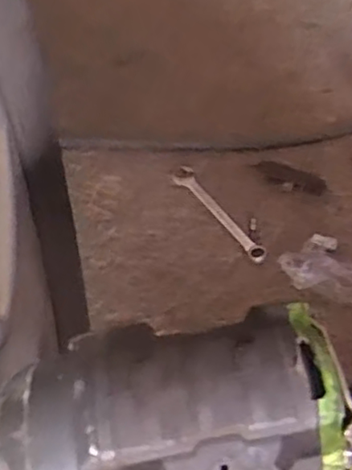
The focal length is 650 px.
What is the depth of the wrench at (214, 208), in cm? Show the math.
Opposite edges: (178, 170), (265, 258)
True size parallel to the image plane ≈ 19.1 cm
Size in the image = √((265 - 178)² + (258 - 170)²) = 124 px
Depth = focal length × true size / size in the image = 650 × 19.1 / 124 = 100.1 cm
